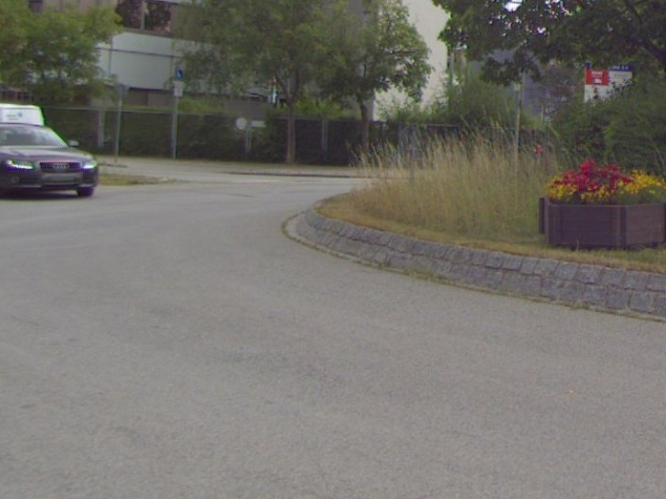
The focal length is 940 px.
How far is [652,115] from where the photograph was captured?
38.5ft

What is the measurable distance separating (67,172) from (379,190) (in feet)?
31.8

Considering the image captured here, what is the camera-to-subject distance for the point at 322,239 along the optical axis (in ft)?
35.2

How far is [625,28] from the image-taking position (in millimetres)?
17852

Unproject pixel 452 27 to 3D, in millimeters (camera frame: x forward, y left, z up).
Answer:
(18995, -2388, 4335)

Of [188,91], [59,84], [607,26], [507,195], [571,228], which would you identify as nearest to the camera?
[571,228]

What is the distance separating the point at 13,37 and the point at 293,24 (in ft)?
40.6

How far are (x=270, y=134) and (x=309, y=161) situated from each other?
5.09 meters

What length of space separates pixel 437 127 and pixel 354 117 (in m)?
3.13

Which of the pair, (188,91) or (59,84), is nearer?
(59,84)

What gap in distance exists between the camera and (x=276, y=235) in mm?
11533

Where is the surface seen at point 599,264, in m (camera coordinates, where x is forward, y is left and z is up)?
(7.52, -2.16, -0.15)

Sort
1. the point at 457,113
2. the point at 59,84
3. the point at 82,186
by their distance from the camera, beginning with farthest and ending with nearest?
the point at 59,84, the point at 457,113, the point at 82,186

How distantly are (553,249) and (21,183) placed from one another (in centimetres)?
1508

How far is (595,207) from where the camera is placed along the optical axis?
841cm

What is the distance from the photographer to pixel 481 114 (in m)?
35.7

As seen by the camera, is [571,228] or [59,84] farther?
[59,84]

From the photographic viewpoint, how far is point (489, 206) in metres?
10.5

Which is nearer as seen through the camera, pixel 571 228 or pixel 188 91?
pixel 571 228

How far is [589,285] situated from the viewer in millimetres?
7485

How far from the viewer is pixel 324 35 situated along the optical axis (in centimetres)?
3341

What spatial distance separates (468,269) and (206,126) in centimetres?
3016

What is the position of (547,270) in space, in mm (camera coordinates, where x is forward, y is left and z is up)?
(7830, -1777, -192)
